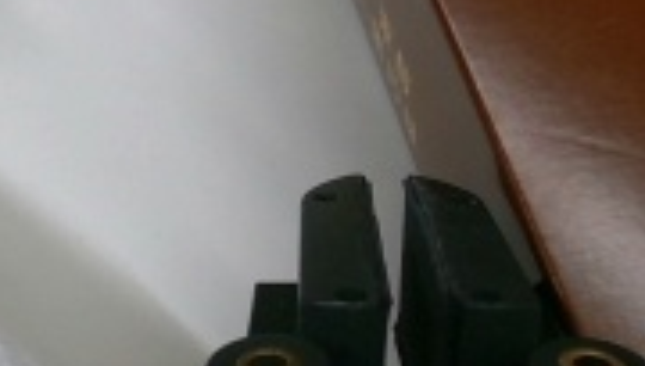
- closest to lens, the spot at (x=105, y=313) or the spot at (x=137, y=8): spot at (x=105, y=313)
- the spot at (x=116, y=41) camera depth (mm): 161
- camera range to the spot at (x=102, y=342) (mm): 138
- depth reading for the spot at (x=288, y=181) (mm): 148
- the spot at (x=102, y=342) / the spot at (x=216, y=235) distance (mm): 28
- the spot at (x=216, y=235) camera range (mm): 144
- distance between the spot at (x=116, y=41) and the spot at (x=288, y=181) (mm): 48
